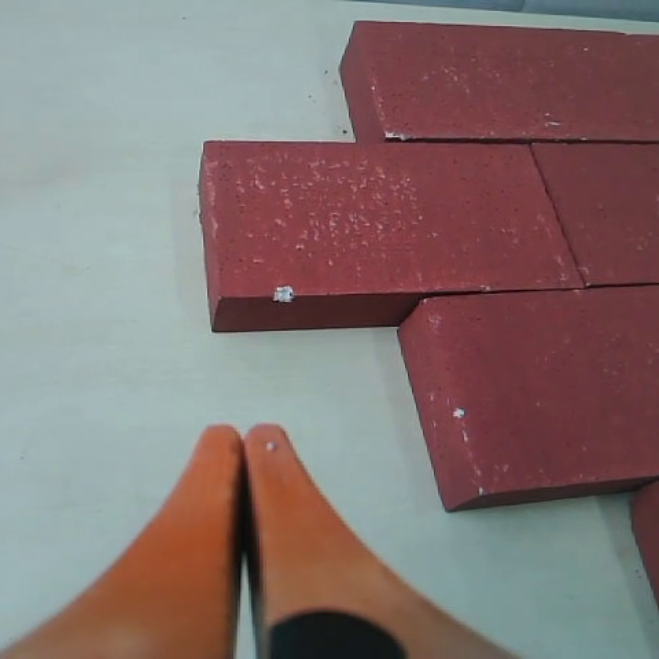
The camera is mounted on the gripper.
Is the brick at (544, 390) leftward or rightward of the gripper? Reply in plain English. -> Aligning the TCP with the brick at (544, 390) requires a shift to the right.
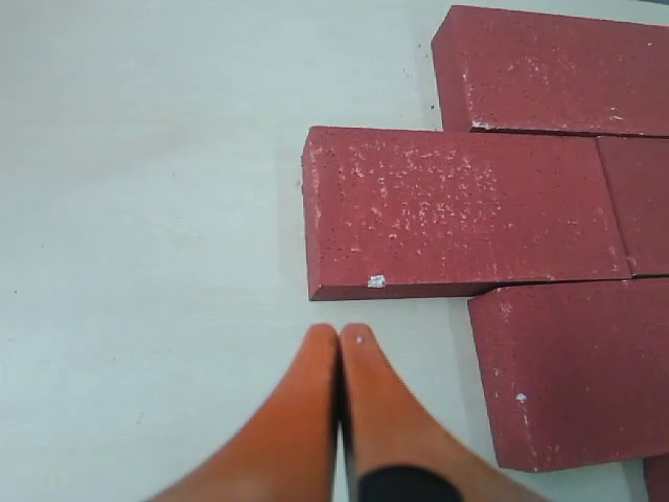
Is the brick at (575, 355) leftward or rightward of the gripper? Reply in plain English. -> Aligning the TCP with the brick at (575, 355) requires a shift to the right.
